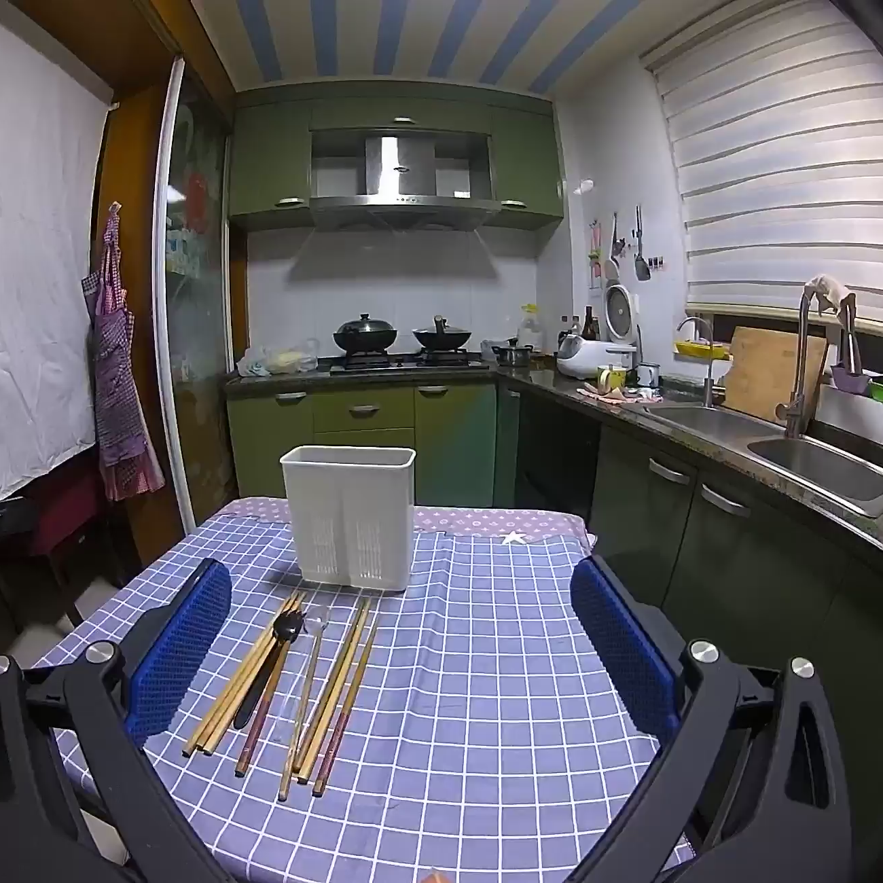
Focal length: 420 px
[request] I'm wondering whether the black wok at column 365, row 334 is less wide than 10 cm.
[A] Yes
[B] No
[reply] B
